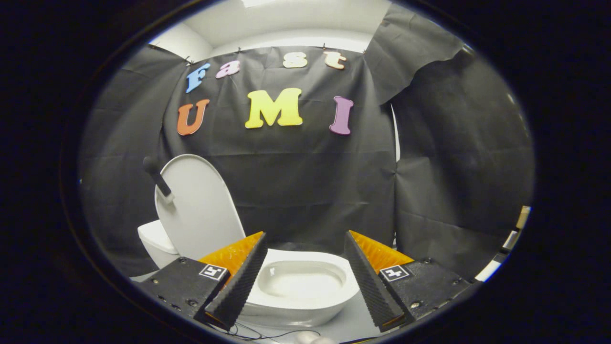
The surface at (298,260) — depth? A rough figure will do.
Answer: About 51 centimeters
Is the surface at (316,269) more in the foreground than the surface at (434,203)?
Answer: Yes
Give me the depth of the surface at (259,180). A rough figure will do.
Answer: About 100 centimeters
